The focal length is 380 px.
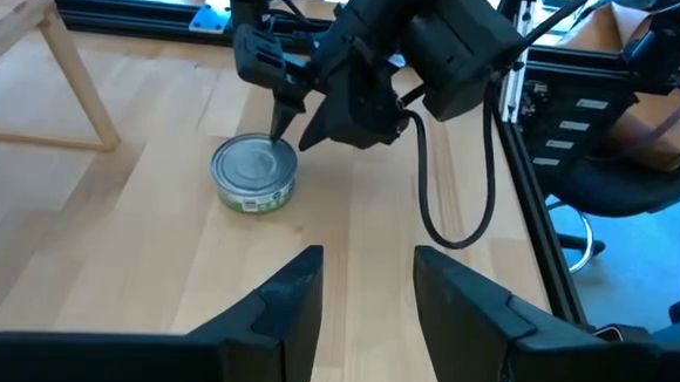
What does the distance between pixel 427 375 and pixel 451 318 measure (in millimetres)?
247

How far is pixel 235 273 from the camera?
334 millimetres

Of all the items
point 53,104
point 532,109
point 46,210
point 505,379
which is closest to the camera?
point 505,379

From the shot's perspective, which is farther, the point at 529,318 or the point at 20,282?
the point at 20,282

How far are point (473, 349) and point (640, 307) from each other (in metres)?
1.441

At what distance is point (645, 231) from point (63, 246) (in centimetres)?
168.0

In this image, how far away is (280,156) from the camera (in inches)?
15.24

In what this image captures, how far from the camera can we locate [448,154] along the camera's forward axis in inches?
18.13

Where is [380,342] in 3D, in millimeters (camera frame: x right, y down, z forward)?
(33, 124, 308)

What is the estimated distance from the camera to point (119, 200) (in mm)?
370

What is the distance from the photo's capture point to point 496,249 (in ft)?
1.243

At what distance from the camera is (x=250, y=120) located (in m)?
0.465

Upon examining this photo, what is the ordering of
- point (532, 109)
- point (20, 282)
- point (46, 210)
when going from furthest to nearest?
point (532, 109) > point (46, 210) > point (20, 282)

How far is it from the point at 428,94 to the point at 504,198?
0.661 ft

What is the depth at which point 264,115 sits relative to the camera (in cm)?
47.3

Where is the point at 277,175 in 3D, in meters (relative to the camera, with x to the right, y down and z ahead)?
(-0.061, -0.015, 0.371)

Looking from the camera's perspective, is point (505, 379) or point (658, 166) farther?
point (658, 166)

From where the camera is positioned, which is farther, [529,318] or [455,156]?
[455,156]

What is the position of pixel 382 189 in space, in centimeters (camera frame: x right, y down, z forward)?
(4.6, -0.2, 41.4)

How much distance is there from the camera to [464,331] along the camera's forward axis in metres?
0.079

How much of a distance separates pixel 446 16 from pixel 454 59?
30 millimetres

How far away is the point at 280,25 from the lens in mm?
580

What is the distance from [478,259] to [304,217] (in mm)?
175
